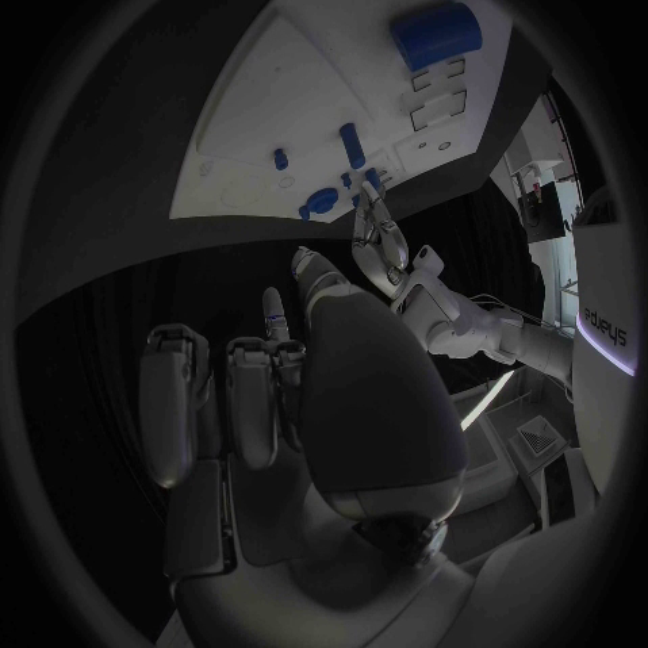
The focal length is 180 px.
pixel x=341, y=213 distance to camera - 0.440 metres
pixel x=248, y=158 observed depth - 0.141 metres
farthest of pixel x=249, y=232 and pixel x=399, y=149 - Pixel x=249, y=232
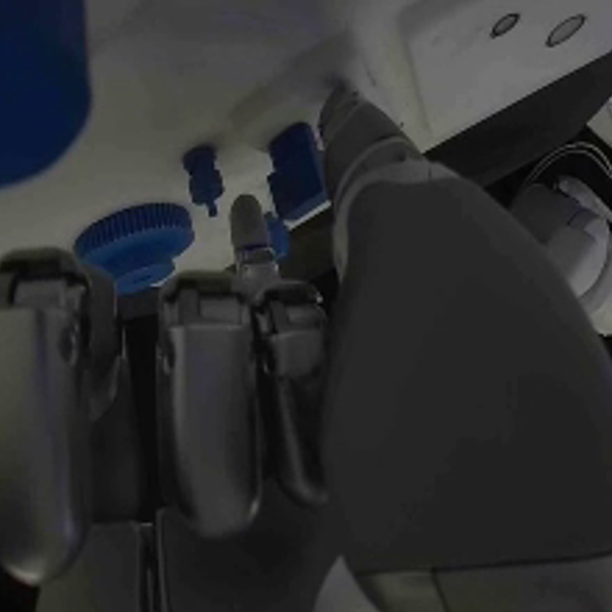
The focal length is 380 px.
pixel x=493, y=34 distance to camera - 0.124 metres
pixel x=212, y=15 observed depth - 0.082 metres
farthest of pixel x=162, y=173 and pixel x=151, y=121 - Pixel x=162, y=173
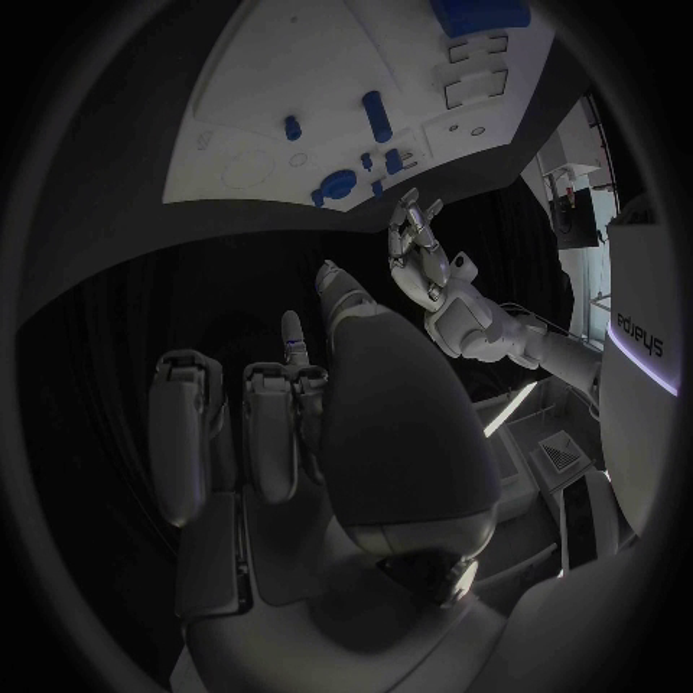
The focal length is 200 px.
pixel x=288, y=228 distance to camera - 0.430 metres
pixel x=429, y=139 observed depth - 0.201 metres
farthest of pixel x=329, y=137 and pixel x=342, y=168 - Pixel x=342, y=168
